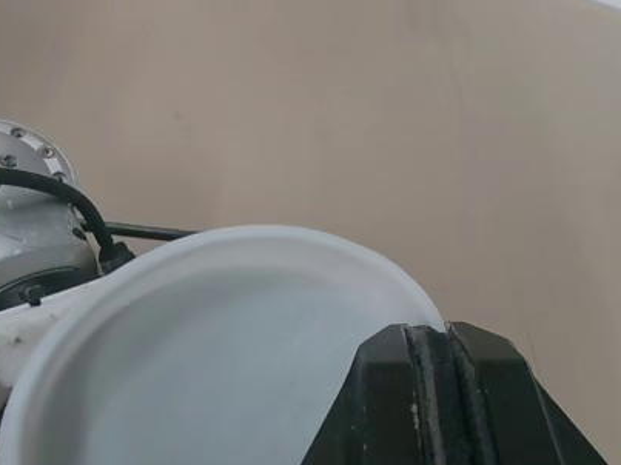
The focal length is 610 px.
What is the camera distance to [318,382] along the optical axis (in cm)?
9.9

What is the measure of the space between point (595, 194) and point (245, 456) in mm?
400

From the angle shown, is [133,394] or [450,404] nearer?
[450,404]

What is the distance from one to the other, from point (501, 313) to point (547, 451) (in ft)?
0.909

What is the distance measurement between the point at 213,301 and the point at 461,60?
17.06 inches

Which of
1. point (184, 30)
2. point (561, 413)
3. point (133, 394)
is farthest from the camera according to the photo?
point (184, 30)

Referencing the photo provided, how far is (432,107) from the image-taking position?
0.433 m

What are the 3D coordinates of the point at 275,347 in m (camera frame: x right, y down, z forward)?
(-0.006, 0.019, 0.101)

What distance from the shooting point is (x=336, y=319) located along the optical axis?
0.103m

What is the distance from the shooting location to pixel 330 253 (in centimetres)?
10.1

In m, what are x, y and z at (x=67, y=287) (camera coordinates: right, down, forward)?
(-0.082, 0.019, 0.215)

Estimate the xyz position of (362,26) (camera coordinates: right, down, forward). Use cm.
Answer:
(4.1, -15.6, 47.6)

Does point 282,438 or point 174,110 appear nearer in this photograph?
point 282,438

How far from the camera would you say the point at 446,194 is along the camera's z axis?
0.376 metres

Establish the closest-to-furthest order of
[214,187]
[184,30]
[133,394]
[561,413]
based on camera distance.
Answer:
1. [561,413]
2. [133,394]
3. [214,187]
4. [184,30]

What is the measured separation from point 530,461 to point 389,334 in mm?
31

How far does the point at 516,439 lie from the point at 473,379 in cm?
1.1

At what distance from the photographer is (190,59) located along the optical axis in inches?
15.56

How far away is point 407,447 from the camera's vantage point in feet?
0.200

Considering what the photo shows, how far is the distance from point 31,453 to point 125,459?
0.013 m

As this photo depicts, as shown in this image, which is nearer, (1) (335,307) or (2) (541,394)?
(2) (541,394)

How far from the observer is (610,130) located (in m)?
0.489

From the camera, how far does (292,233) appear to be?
0.101 m
